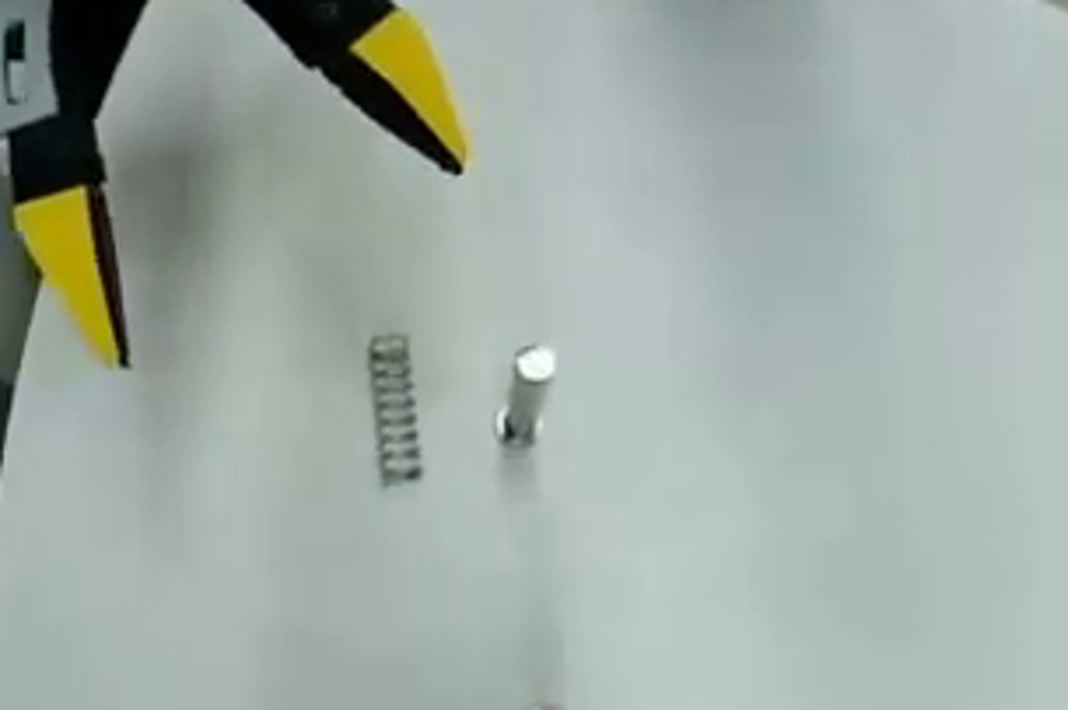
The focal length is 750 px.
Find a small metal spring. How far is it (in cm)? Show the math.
Location: (390, 351)
Opposite edges: (387, 337), (401, 480)
Apparent size = sqrt((401 - 387)**2 + (480 - 337)**2) = 144 px
Actual size ~ 5.3 cm
Depth = focal length * actual size / apparent size = 750 * 5.3 / 144 = 27.6 cm
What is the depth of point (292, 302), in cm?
27.6
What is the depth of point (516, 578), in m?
0.249
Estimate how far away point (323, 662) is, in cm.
23.5
